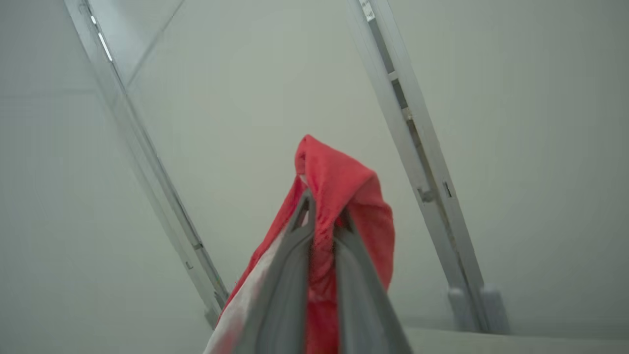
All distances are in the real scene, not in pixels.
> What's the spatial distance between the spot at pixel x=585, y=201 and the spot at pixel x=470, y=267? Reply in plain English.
Roughly 0.244 metres.
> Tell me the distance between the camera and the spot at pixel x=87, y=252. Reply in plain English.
Depth: 0.770 metres.
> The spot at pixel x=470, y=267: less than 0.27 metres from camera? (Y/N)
N.
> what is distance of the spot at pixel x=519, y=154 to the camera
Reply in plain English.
About 0.429 metres.
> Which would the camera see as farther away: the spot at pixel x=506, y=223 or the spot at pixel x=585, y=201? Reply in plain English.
Looks like the spot at pixel x=506, y=223.
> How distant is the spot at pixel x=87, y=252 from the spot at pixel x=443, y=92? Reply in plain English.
approx 1.120 metres
